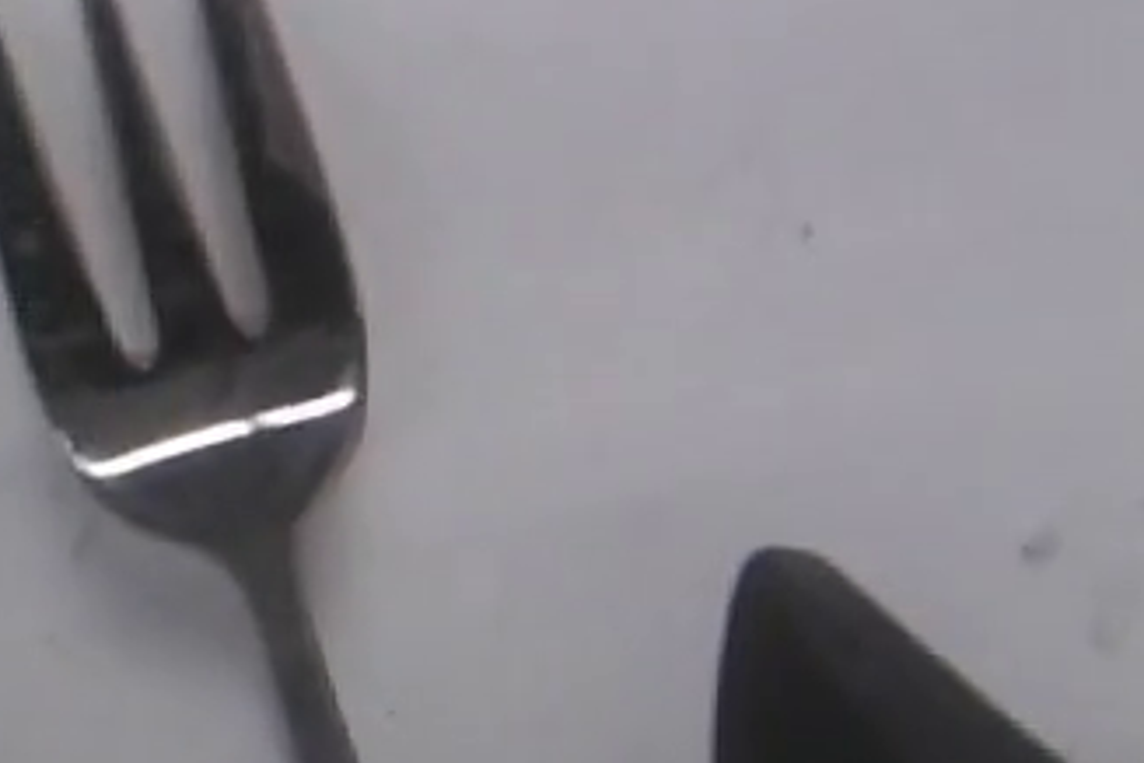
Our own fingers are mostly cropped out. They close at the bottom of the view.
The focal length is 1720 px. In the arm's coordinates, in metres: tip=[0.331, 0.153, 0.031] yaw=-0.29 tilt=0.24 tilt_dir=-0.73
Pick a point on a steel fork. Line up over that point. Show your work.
Steel fork: at (169, 309)
Spot straight below the gripper: (262, 560)
Offset right in the picture: about -0.007 m
Offset up in the picture: about 0.022 m
Picture right, in the arm's axes = (cos(yaw), sin(yaw)) = (cos(-0.29), sin(-0.29)) = (0.958, -0.286)
Picture up, in the arm's axes = (-sin(yaw), cos(yaw)) = (0.286, 0.958)
Move = offset right * picture right + offset up * picture up = -0.007 * (0.958, -0.286) + 0.022 * (0.286, 0.958) = (0.000, 0.023) m
New position = tip + move = (0.331, 0.153) + (0.000, 0.023) = (0.331, 0.176) m
Distance to move = sqrt(0.000^2 + 0.023^2) = 0.023 m
Lined up already (within 0.02 m)? 0.023 >= 0.02, so no
